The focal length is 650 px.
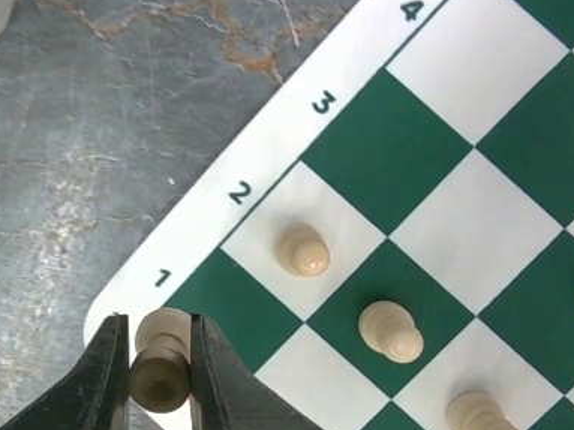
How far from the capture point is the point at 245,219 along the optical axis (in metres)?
0.205

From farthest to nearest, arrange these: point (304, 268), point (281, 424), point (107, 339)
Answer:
1. point (304, 268)
2. point (107, 339)
3. point (281, 424)

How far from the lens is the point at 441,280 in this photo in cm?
21.1

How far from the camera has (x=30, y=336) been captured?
0.667 feet

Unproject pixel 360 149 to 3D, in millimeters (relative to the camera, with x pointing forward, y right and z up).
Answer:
(207, 21, 20)

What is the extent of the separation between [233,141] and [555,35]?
9.9 cm

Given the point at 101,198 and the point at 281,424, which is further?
the point at 101,198

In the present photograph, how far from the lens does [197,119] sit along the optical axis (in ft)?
0.671

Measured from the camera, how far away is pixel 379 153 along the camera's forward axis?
0.208m

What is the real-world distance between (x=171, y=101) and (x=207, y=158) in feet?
0.070

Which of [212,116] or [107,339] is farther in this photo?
[212,116]

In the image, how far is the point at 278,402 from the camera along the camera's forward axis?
9.6 centimetres

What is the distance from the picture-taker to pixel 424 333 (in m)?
0.211

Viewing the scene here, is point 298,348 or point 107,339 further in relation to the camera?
point 298,348

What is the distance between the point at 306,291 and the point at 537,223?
0.072 metres

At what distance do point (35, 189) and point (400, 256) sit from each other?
0.389 ft

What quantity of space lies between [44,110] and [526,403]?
179 mm

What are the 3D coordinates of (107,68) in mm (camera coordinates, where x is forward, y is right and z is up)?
(202, -57, 47)

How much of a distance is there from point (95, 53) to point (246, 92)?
0.050m

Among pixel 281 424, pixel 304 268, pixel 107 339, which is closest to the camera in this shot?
pixel 281 424

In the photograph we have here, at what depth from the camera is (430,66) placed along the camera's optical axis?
0.207m

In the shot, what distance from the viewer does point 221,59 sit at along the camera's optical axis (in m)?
0.204

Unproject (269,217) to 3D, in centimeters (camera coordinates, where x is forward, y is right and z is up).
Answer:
(20.6, -0.6, -0.1)
